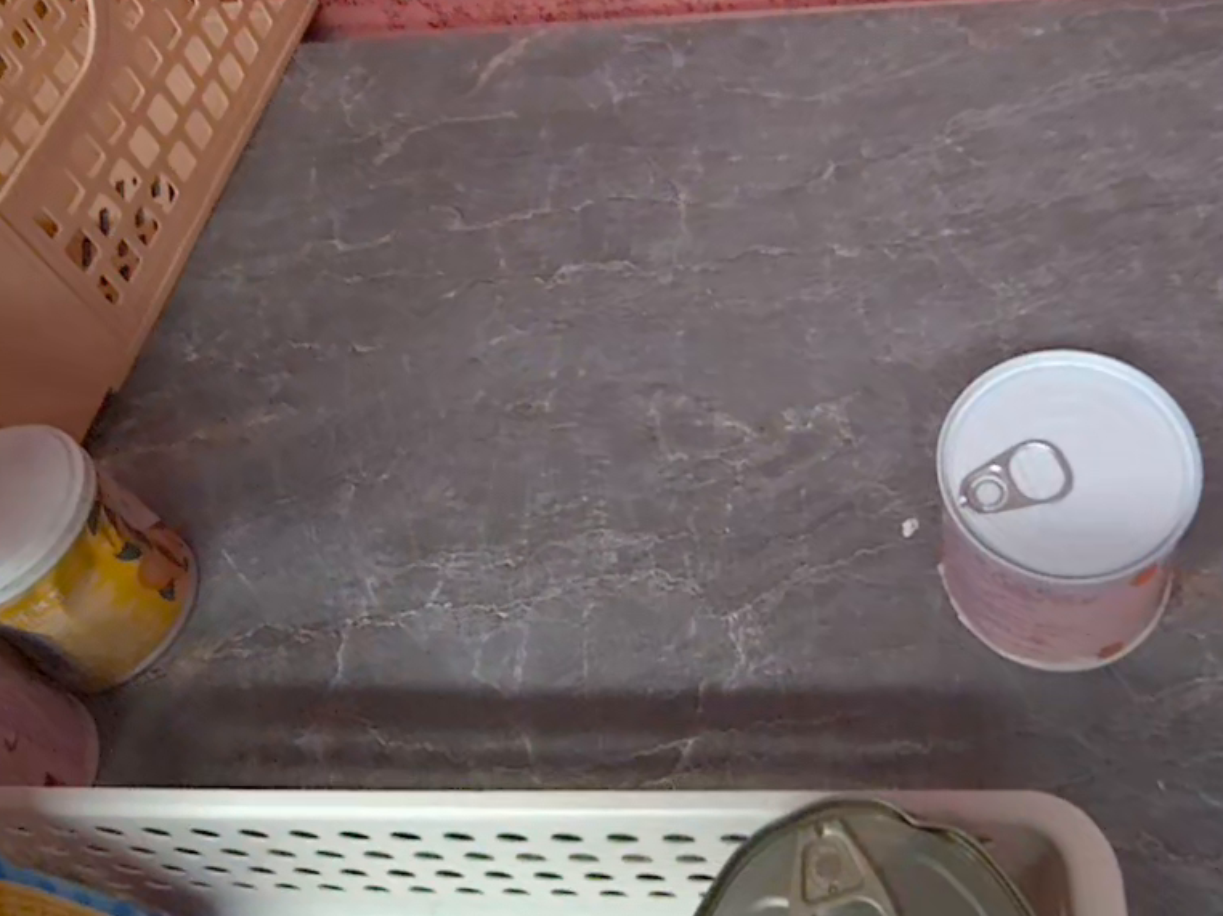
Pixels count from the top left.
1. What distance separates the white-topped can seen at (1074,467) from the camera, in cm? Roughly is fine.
32 cm
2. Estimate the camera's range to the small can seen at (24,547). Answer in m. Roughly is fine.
0.35 m
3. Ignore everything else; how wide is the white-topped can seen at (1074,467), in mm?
71 mm
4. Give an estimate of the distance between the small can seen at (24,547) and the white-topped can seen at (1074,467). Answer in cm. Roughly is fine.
34 cm
